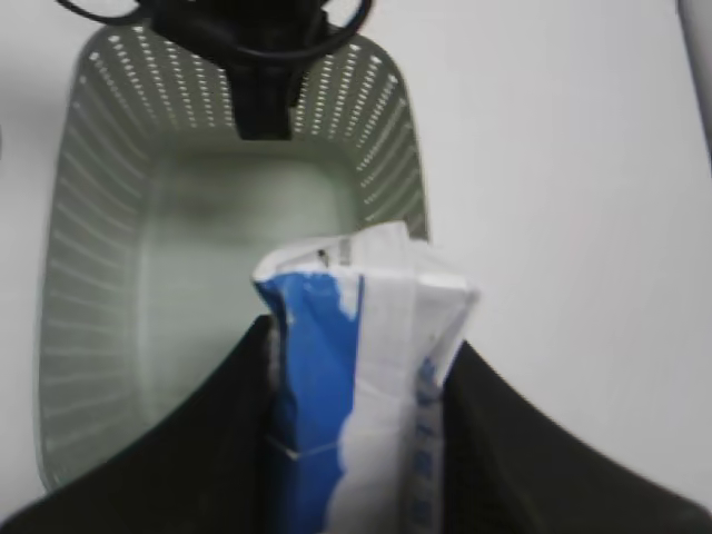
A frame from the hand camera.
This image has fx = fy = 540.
The basket at (100, 335) appears at a camera distance of 33 cm.
The depth of the spot at pixel (569, 454) is 7 cm.
From where the picture was taken, the spot at pixel (369, 180) is about 40 cm away.
